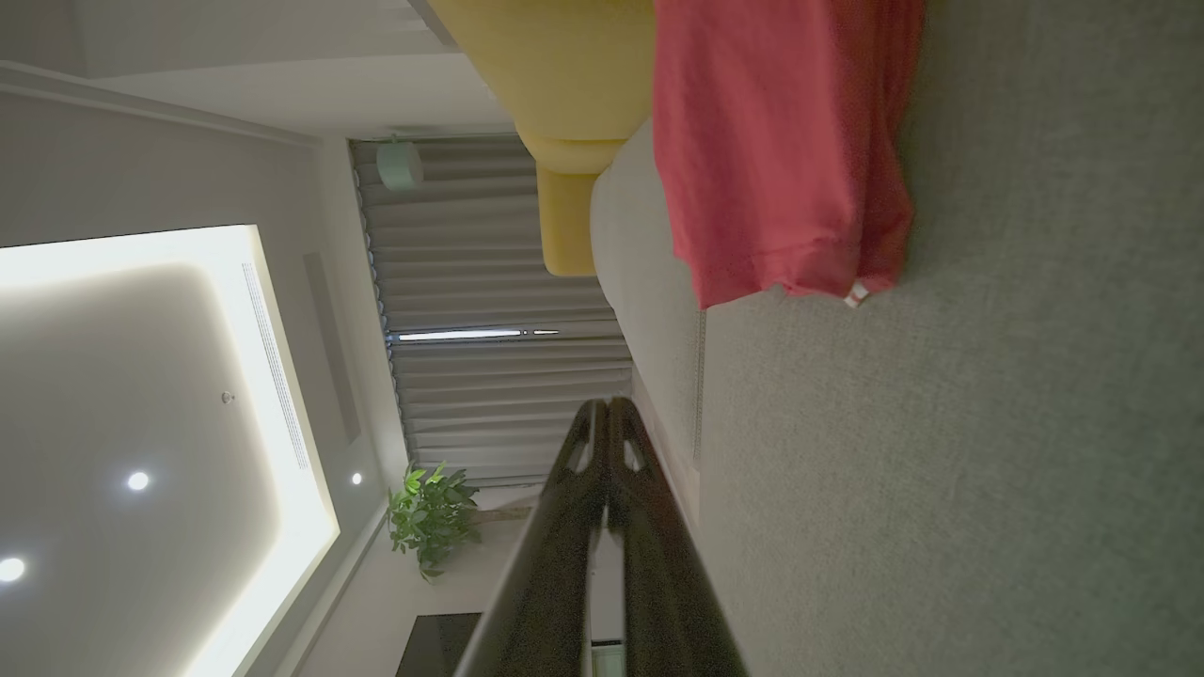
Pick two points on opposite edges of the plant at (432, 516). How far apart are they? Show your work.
Real span ≈ 70.1 cm
Endpoints: (394, 549), (469, 486)
Span in the image = sqrt((469 - 394)^2 + (549 - 486)^2) = 98 px
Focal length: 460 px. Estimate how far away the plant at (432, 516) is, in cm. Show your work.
Depth = focal length * real span / span in the image = 460 * 70.1 / 98 = 329.0 cm
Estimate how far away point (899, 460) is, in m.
0.157
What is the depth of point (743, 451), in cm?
29.3
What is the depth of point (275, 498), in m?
2.988
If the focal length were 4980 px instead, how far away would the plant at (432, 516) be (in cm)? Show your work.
Depth = focal length * real span / span in the image = 4980 * 70.1 / 98 = 3562.2 cm
